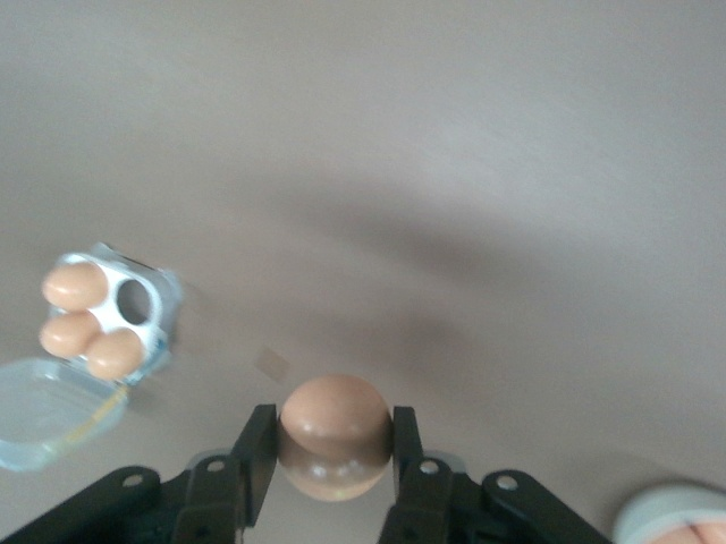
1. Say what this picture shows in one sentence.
The picture shows a black gripper holding a brown egg, with an open egg carton to the left and part of a pale container at the lower right.
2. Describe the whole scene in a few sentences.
A black two-fingered gripper holds a brown egg above a plain, pale surface. On the left is an open carton holding brown eggs, with one slot empty. At the lower right corner, a pale container with brownish contents is partly in view.
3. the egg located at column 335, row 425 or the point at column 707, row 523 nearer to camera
the egg located at column 335, row 425
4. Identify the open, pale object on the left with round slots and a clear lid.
It is an egg carton.
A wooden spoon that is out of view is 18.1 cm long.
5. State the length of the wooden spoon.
18.1 cm
